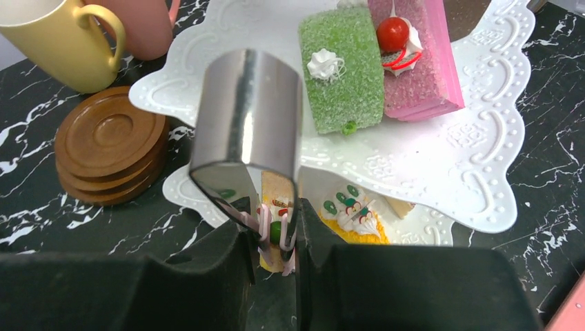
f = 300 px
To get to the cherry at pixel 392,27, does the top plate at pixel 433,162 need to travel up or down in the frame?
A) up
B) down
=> A) up
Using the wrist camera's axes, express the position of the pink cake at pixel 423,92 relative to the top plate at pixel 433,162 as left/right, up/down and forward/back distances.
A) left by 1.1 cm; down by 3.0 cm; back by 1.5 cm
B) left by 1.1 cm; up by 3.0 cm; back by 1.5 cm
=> B) left by 1.1 cm; up by 3.0 cm; back by 1.5 cm
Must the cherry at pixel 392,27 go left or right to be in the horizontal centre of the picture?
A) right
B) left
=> B) left
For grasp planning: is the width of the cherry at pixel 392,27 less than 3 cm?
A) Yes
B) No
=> A) Yes
